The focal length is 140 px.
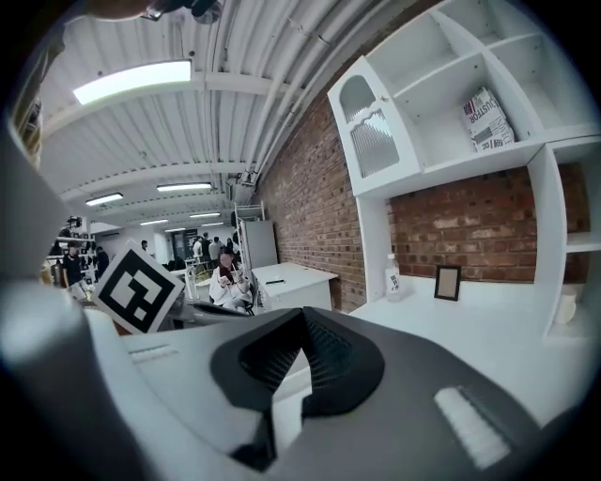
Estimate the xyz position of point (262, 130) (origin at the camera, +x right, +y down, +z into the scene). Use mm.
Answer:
(-489, -1323, 1446)

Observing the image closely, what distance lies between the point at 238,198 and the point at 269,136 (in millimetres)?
2723

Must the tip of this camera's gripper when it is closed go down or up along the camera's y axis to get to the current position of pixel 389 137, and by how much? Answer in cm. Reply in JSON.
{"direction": "up", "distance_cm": 40.4}

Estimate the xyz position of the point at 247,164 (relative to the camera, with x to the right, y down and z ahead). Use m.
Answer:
(-0.934, -1.248, 2.153)

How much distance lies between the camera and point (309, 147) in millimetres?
1294

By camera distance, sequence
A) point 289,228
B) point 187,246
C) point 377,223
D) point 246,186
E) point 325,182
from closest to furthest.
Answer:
1. point 377,223
2. point 325,182
3. point 289,228
4. point 246,186
5. point 187,246

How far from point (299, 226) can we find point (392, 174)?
1347mm

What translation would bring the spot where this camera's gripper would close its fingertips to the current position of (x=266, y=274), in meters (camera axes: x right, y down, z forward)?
(-0.396, 0.351, 1.411)

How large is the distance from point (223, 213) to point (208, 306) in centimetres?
459.3

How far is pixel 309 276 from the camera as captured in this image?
4.108 ft

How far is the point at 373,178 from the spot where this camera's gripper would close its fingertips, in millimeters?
541

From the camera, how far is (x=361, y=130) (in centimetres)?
47.3

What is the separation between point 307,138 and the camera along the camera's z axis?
1.29m

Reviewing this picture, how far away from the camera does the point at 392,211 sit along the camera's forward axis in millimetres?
704

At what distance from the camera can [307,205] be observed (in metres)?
1.48

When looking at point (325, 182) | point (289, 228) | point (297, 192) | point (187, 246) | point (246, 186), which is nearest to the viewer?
point (325, 182)

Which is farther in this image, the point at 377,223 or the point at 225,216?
the point at 225,216

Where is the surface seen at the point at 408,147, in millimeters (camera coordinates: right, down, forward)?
(330, -283, 336)

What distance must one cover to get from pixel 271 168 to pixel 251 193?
4.961 ft

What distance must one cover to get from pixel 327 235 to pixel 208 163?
8.928 feet

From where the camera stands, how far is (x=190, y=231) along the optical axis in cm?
367.9

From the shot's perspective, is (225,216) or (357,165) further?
(225,216)

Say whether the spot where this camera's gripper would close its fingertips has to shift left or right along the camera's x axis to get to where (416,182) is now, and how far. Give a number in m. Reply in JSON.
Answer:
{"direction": "right", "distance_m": 0.429}

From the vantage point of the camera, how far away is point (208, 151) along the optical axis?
1951 millimetres

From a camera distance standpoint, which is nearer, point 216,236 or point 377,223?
point 377,223

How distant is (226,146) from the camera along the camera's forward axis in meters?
2.04

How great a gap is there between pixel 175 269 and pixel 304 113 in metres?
3.31
